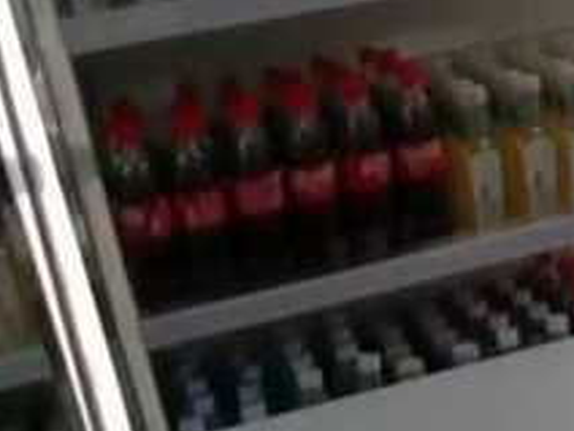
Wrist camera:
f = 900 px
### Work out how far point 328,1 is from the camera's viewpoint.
around 112.2 centimeters

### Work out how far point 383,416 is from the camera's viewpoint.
around 58.4 centimeters

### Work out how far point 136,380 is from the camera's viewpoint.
around 109.0 centimeters

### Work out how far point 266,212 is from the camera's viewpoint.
around 113.6 centimeters

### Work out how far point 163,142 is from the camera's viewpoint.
around 114.5 centimeters

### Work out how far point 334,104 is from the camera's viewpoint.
around 115.4 centimeters

